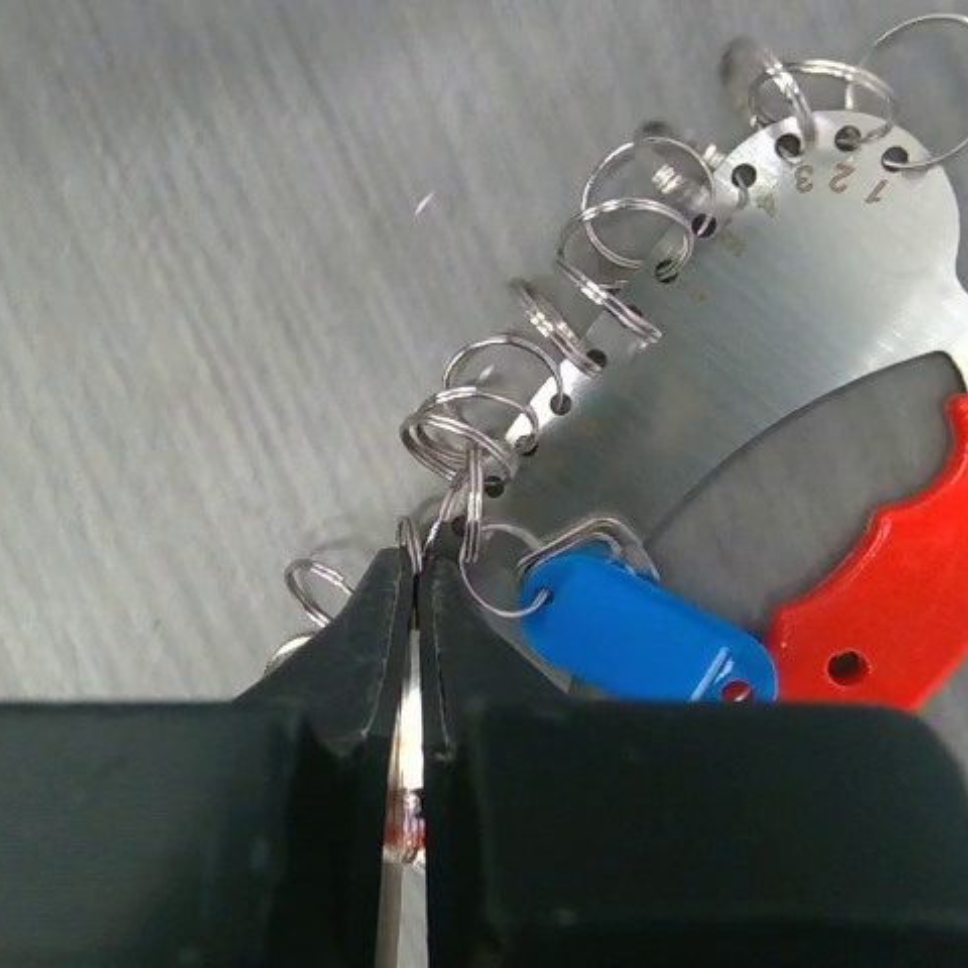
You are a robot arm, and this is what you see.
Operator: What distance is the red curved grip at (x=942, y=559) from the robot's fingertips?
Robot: Approx. 9.3 cm.
